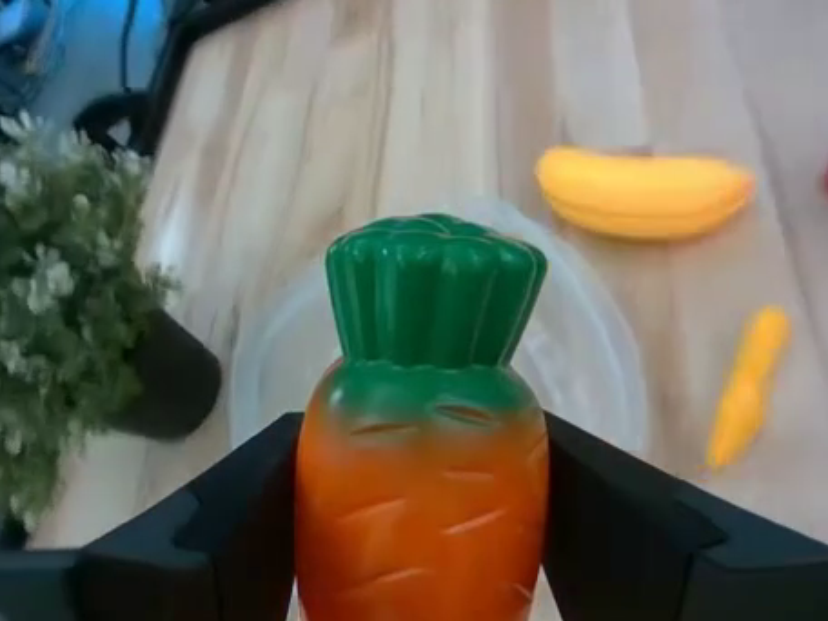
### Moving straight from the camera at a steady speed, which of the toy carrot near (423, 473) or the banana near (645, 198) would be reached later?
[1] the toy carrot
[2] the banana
[2] the banana

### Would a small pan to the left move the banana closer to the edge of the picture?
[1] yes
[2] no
[1] yes

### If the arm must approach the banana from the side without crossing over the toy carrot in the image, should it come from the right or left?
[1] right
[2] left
[1] right

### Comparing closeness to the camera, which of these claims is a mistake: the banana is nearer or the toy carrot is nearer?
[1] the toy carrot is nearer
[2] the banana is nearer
[2] the banana is nearer

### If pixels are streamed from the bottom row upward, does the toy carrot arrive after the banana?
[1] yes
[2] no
[2] no

